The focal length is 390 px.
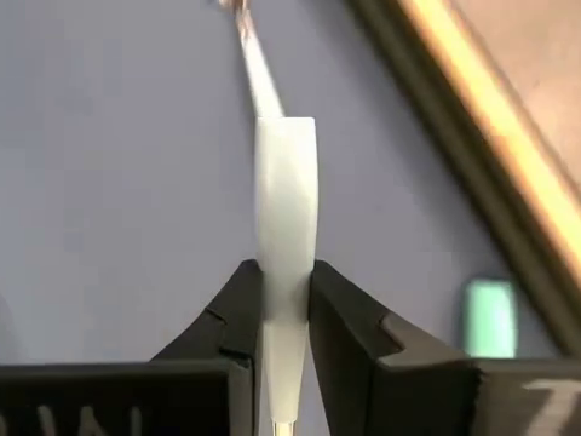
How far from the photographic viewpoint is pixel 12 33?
0.783ft

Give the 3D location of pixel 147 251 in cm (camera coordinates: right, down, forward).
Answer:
(-8.3, 1.9, 22.1)

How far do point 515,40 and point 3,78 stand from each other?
0.999 ft

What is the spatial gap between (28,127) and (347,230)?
0.206 meters

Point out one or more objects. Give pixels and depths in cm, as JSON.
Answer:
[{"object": "pale-handled spoon", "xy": [283, 182], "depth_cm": 9.5}]

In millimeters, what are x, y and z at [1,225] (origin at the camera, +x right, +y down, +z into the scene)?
(-181, 5, 230)

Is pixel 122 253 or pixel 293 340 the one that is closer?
pixel 293 340

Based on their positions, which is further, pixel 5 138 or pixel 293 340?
pixel 5 138

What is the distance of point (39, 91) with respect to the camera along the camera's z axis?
0.234m

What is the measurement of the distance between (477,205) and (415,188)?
0.030 m

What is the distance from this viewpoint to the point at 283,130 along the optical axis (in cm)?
9.5

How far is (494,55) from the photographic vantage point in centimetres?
21.8

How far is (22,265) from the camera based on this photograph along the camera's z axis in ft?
0.746

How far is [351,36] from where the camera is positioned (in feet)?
0.717

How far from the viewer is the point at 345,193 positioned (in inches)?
8.42

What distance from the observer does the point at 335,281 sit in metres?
0.093

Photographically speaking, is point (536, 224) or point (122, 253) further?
point (122, 253)
